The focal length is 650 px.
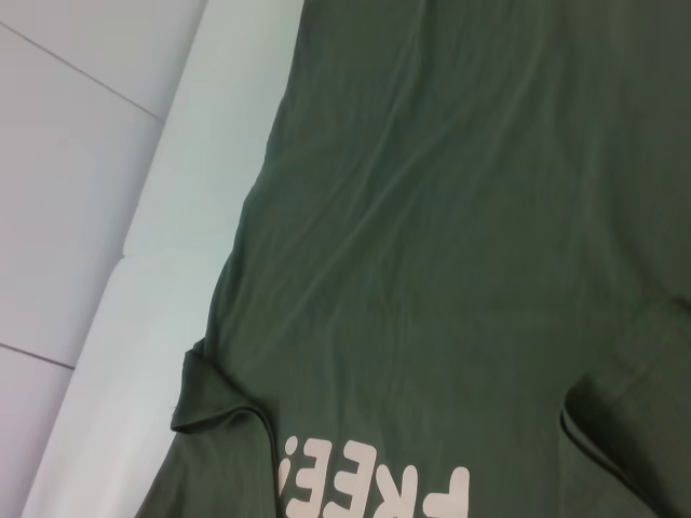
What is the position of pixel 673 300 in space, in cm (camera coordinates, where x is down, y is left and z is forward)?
(1.8, -15.1, 31.2)

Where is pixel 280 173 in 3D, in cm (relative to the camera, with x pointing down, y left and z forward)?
(-8.7, 7.1, 64.5)

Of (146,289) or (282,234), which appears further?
(146,289)

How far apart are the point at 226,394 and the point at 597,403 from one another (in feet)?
1.021

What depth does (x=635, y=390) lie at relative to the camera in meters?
0.308

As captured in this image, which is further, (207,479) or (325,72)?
(325,72)

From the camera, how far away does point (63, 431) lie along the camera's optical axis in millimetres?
797

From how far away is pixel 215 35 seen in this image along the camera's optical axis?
0.959 m

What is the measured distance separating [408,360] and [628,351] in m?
0.143

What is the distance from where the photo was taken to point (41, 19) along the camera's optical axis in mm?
864

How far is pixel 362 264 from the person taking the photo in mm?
495

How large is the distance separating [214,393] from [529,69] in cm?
34.8

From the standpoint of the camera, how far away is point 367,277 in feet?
1.587

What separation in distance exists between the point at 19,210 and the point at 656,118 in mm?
759

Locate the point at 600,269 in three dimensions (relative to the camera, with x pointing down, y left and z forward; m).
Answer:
(0.004, -0.131, 0.346)

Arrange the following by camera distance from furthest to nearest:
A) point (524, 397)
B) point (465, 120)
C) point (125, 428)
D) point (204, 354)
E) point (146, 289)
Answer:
point (146, 289) → point (125, 428) → point (204, 354) → point (465, 120) → point (524, 397)

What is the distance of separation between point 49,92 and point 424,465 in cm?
74.2

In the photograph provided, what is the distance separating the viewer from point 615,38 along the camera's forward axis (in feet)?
1.327

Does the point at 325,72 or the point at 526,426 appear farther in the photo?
the point at 325,72

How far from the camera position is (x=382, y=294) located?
0.465 metres

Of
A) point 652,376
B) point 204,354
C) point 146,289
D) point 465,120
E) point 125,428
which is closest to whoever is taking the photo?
point 652,376

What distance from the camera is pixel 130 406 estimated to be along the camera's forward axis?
27.19 inches

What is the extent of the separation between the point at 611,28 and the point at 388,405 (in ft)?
0.901
